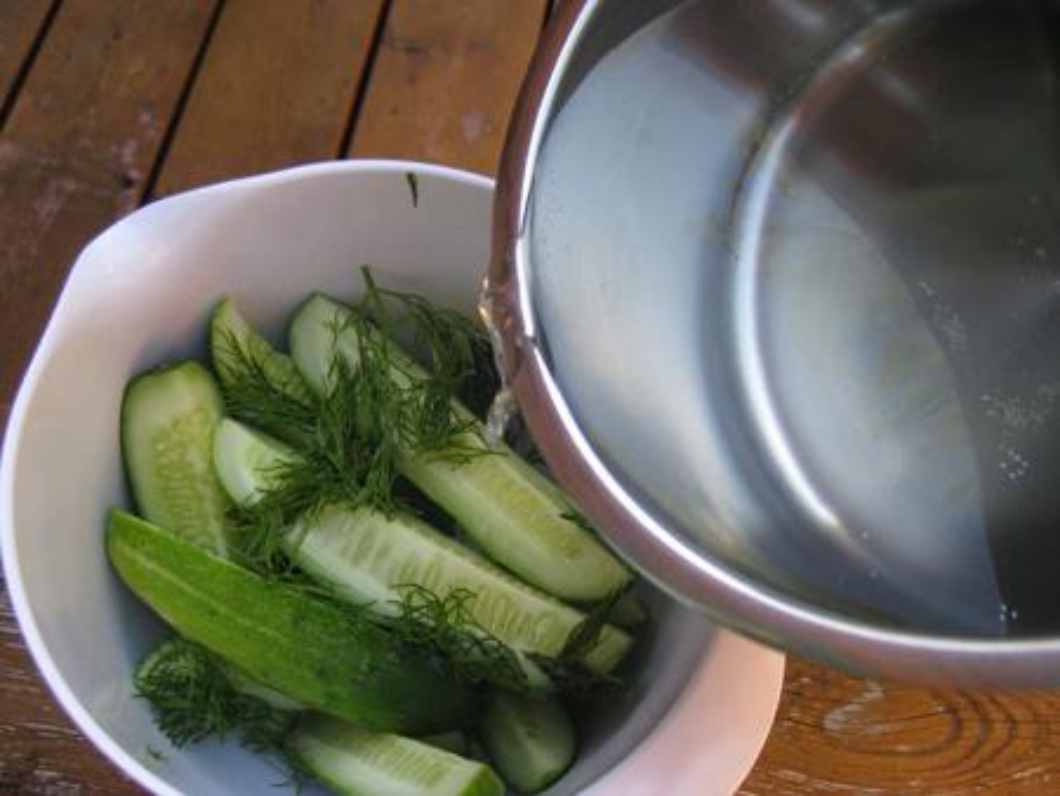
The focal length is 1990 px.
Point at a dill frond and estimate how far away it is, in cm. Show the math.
Location: (206, 700)
Edges: (142, 665), (283, 740)
Apparent size = √((283 - 142)² + (740 - 665)²) = 160 px
Real size ≈ 4.3 cm
Depth = focal length × real size / apparent size = 1990 × 4.3 / 160 = 53.5 cm
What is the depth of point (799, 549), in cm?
54.7
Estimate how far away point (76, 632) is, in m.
0.531
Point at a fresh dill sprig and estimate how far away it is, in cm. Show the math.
Location: (354, 410)
Edges: (234, 519), (472, 323)
Apparent size = √((472 - 234)² + (519 - 323)²) = 308 px
Real size ≈ 8.7 cm
Depth = focal length × real size / apparent size = 1990 × 8.7 / 308 = 56.2 cm
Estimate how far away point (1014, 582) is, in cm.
53.0
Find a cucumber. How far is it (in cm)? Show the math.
Location: (411, 561)
Edges: (217, 467), (613, 665)
Apparent size = √((613 - 217)² + (665 - 467)²) = 443 px
Real size ≈ 12.1 cm
Depth = focal length × real size / apparent size = 1990 × 12.1 / 443 = 54.4 cm
